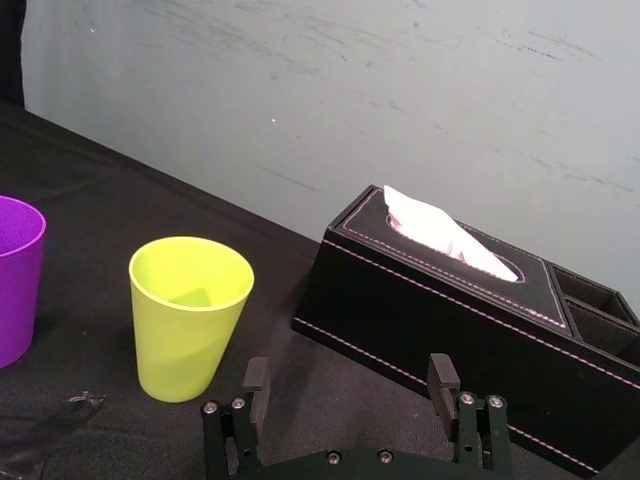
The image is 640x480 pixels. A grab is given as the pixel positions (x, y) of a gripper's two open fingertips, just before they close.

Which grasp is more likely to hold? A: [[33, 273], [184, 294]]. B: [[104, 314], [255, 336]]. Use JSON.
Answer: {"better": "B", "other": "slips"}

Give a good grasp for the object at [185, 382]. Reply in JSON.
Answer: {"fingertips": [[105, 301], [260, 319]]}

